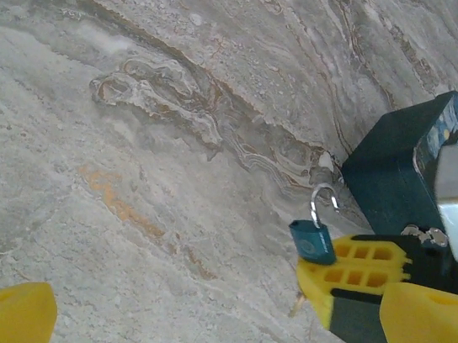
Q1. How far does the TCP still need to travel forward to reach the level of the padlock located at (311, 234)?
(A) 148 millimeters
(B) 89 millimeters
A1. B

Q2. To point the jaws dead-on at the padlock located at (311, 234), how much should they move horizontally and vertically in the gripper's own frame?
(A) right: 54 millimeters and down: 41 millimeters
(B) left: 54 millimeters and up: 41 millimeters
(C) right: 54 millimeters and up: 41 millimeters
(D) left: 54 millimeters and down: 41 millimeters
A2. A

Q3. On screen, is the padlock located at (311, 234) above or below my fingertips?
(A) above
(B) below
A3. A

